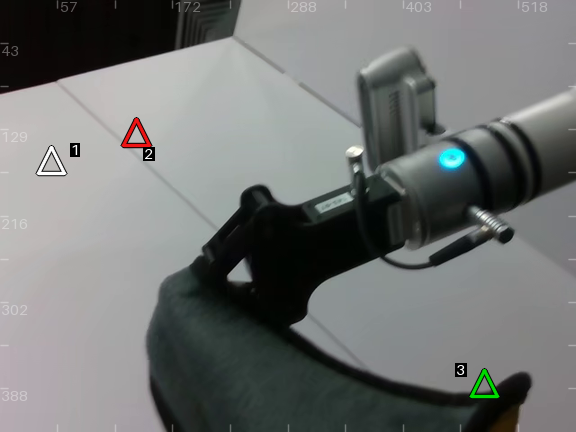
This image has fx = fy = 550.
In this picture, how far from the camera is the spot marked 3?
63.3 cm
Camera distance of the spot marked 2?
80.4 cm
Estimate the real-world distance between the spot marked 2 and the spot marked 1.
13.1 cm
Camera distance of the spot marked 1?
72.0 cm
